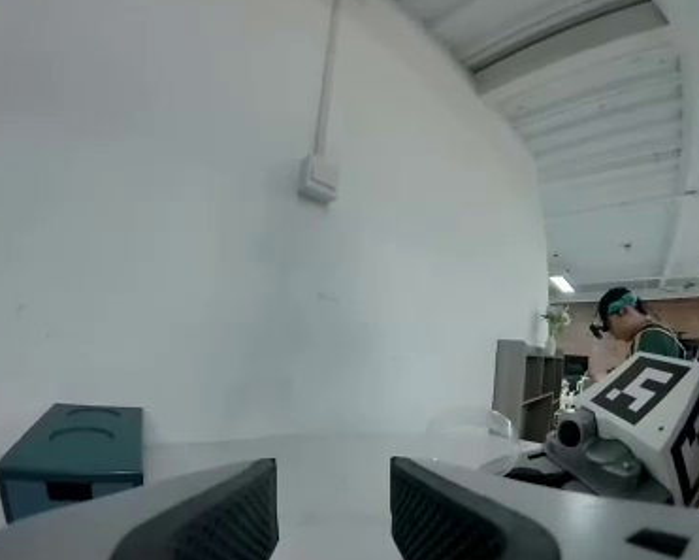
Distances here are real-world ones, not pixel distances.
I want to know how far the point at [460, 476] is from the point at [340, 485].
about 37.2 cm

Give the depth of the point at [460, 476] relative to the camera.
about 7.4 cm

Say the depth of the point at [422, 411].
about 81.8 cm

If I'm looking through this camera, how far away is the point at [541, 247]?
about 187.4 cm

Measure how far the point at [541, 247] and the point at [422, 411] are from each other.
about 169.6 cm

